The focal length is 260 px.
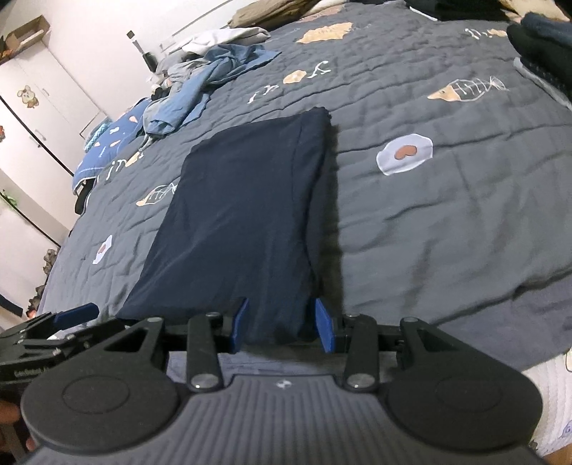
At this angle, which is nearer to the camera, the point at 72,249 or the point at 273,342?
the point at 273,342

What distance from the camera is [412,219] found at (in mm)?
213

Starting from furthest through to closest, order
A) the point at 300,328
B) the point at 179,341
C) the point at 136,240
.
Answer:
the point at 136,240
the point at 300,328
the point at 179,341

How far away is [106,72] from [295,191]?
2.504m

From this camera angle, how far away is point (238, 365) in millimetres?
239

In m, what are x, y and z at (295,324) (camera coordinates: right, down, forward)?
(0.008, 0.059, 0.182)

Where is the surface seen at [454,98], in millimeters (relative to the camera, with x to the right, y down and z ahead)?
(230, -190, 266)

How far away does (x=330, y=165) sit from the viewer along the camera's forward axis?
302 millimetres

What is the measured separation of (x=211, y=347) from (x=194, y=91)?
0.776 meters

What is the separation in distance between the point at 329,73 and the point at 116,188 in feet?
2.023

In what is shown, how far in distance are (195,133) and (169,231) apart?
12.40 inches

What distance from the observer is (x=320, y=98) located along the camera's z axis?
0.418 meters

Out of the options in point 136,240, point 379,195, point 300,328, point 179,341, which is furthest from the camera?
point 136,240

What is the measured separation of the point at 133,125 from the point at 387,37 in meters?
1.115

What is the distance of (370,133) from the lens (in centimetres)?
30.4

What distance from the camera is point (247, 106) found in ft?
1.694

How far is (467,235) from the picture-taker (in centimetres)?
18.1

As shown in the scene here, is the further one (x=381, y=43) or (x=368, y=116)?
(x=381, y=43)

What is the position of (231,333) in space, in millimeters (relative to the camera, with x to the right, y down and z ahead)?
(-19, 34, 92)

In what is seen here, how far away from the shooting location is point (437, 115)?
10.44 inches

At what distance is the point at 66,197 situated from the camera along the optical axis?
1.588m

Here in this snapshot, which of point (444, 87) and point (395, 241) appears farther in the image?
point (444, 87)

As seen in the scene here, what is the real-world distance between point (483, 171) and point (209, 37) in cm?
119.3
